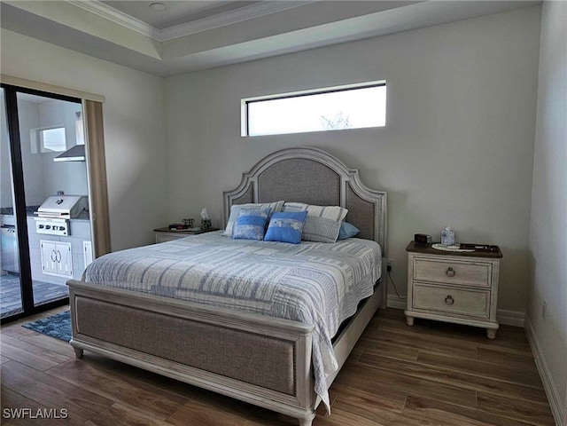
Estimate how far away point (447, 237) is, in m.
3.115
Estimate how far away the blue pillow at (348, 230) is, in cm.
340.2
